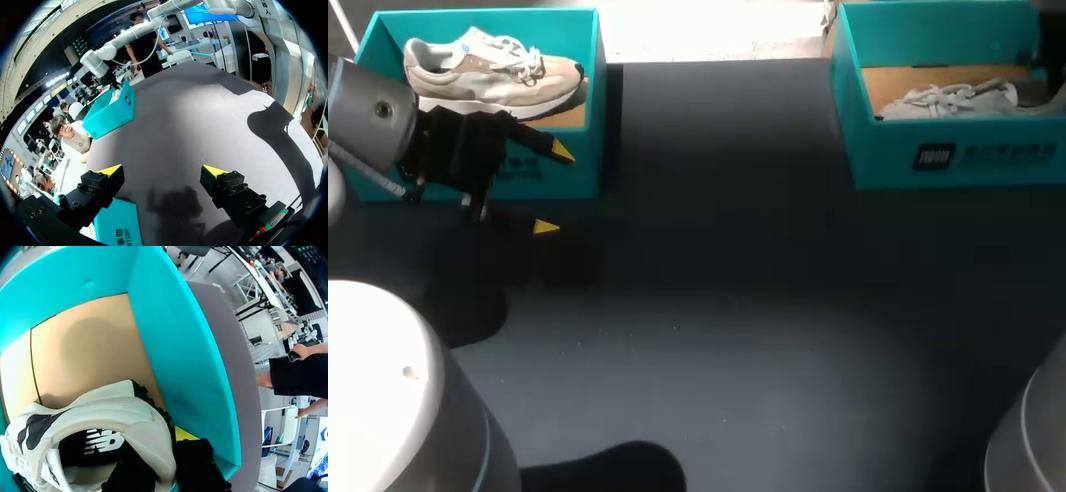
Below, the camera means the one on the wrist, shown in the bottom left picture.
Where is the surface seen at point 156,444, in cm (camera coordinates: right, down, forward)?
(-0.4, 4.4, 6.4)

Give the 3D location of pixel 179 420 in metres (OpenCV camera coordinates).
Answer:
(0.023, 0.075, 0.175)

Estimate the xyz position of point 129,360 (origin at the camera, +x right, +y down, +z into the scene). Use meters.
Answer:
(-0.054, -0.015, 0.196)

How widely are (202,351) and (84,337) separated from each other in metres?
0.182

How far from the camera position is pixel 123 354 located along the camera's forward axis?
0.194m

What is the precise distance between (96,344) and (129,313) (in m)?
0.079

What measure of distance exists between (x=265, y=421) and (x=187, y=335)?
8.229 feet

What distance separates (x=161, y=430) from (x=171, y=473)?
3.0 cm

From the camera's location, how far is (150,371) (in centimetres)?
20.6

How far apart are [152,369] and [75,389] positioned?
0.130 meters

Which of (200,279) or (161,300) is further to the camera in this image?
(200,279)

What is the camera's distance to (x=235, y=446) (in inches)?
3.28

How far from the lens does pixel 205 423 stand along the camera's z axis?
117 millimetres

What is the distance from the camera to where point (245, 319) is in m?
1.582

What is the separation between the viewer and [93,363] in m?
0.175

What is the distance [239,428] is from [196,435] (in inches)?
8.85

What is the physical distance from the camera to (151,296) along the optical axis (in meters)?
0.135

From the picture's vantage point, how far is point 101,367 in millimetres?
179

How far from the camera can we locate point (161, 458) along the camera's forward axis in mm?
58

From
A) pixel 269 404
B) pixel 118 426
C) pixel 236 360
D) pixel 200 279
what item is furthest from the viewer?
pixel 269 404

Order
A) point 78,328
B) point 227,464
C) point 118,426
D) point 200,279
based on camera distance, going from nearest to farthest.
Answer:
point 118,426, point 227,464, point 78,328, point 200,279

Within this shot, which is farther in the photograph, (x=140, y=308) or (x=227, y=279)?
(x=227, y=279)

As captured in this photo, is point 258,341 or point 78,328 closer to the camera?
point 78,328
